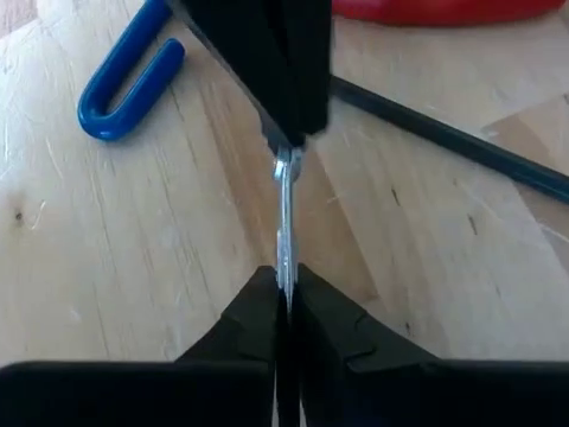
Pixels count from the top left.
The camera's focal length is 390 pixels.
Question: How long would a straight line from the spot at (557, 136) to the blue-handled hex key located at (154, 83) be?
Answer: 4.7 in or so.

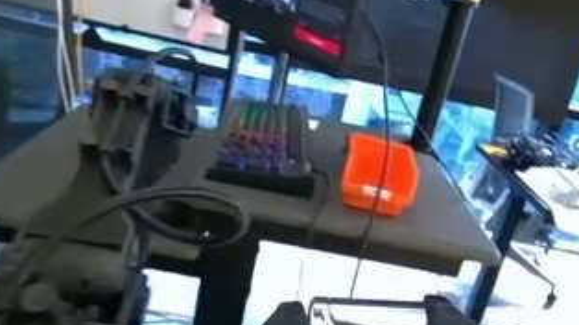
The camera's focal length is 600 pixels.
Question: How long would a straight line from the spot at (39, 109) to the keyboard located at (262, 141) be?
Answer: 61.5 in or so.

